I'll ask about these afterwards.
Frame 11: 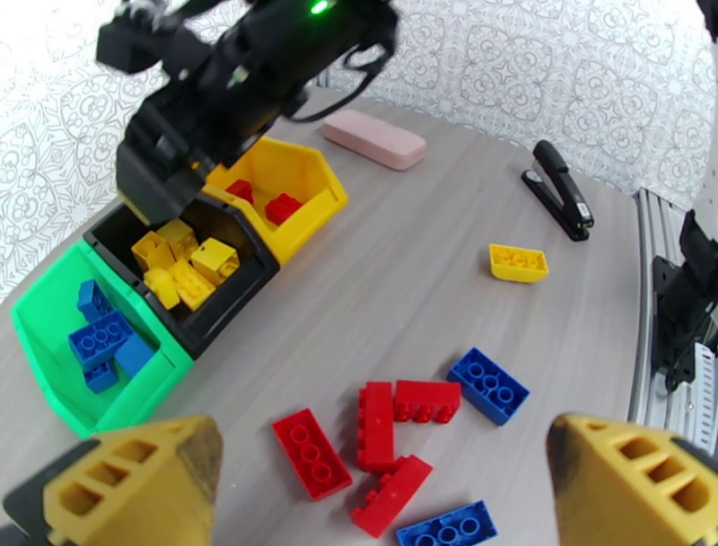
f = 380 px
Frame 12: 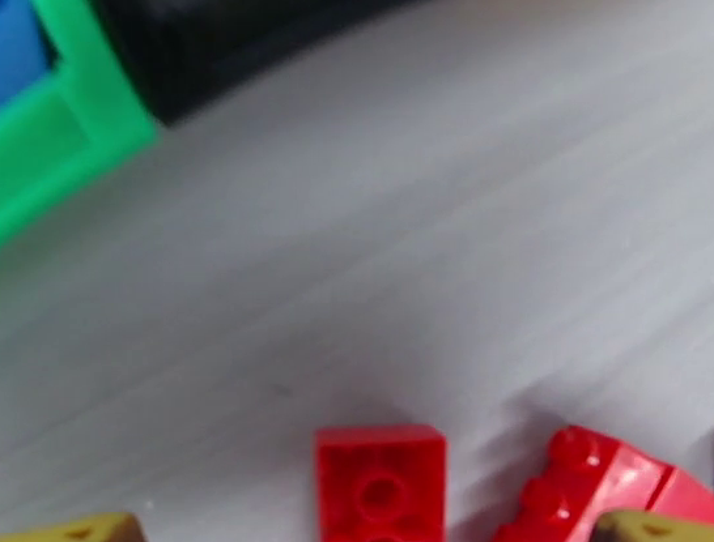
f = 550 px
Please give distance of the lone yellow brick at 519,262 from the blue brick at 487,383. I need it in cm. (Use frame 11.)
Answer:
The lone yellow brick at 519,262 and the blue brick at 487,383 sit about 14.7cm from each other.
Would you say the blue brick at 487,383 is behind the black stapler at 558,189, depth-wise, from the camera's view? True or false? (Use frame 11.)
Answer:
false
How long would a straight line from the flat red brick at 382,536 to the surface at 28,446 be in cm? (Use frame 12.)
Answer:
The 3D distance between the flat red brick at 382,536 and the surface at 28,446 comes to 10.9cm.
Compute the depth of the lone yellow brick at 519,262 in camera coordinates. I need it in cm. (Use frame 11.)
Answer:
The camera is separated from the lone yellow brick at 519,262 by 37.7cm.
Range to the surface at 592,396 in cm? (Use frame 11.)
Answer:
The scene depth at the surface at 592,396 is 28.6cm.
